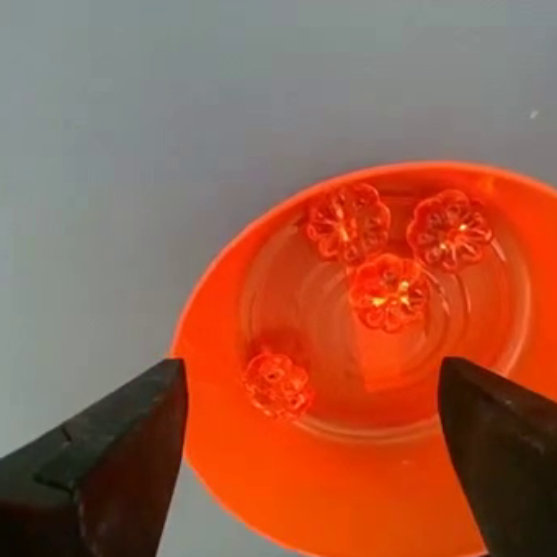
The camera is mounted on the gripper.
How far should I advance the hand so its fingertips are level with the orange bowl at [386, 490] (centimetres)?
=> It's 4.3 cm.
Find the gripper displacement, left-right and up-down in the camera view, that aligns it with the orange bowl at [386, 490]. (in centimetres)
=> 2.8 cm to the right and 6.6 cm down should do it.
